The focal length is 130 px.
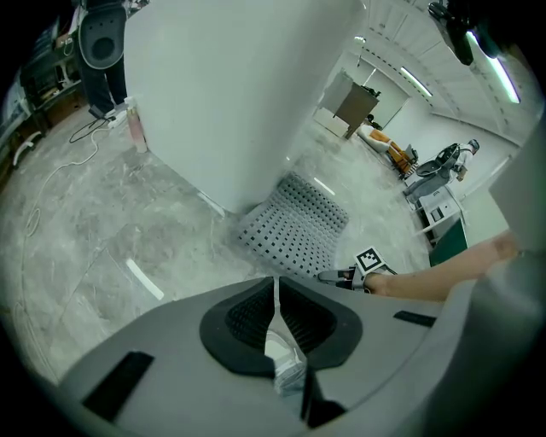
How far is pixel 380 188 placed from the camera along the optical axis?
3.967 feet

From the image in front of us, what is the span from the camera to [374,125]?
12.892 ft

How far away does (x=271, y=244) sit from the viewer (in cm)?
41.7

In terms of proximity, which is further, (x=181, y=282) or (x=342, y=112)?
(x=342, y=112)

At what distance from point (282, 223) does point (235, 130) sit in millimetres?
341

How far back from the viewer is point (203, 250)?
1.153 ft

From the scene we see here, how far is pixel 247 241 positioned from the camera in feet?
1.33

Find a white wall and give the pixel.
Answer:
(229,94)

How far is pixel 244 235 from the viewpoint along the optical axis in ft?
1.35

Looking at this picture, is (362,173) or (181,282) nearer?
(181,282)

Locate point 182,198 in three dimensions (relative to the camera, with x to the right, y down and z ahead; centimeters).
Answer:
(-32.5, -5.9, 40.1)

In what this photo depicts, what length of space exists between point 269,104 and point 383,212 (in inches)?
48.68

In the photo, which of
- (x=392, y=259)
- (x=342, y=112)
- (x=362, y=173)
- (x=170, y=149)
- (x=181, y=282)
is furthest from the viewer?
(x=342, y=112)

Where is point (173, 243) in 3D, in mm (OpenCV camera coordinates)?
(-303, 87, 326)

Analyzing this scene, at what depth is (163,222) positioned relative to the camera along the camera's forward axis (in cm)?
34.0

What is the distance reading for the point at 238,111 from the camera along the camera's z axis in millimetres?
185

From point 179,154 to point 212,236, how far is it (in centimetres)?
29.1

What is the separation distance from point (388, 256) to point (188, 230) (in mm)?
1094

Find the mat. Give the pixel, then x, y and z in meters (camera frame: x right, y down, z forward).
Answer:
(294, 226), at (0.079, 0.046, 0.496)
